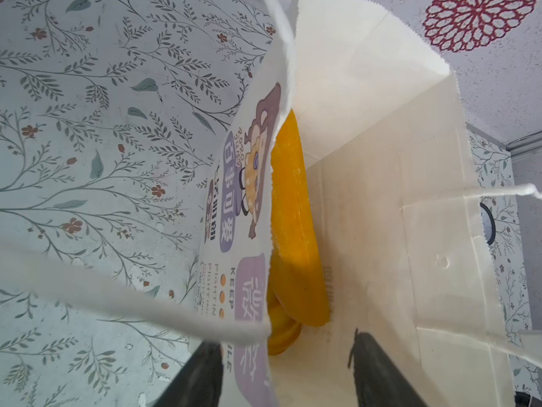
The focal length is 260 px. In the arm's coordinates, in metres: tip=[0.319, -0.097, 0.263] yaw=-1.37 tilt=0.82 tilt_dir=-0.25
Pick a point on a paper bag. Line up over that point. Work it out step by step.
Paper bag: at (405, 255)
Spot straight below the gripper: (199, 295)
Gap right in the image ~ 0.108 m
Gap up in the image ~ 0.034 m
Image right, in the arm's axes = (cos(yaw), sin(yaw)) = (cos(-1.37), sin(-1.37)) = (0.199, -0.980)
Image up, in the arm's axes = (-sin(yaw), cos(yaw)) = (0.980, 0.199)
Move = gap right * image right + gap up * image up = 0.108 * (0.199, -0.980) + 0.034 * (0.980, 0.199) = (0.055, -0.099) m
Target = tip + move = (0.319, -0.097) + (0.055, -0.099) = (0.374, -0.196) m
Distance to move = sqrt(0.055**2 + (-0.099)**2) = 0.113 m
Already lined up (within 0.02 m)? 0.113 >= 0.02, so no
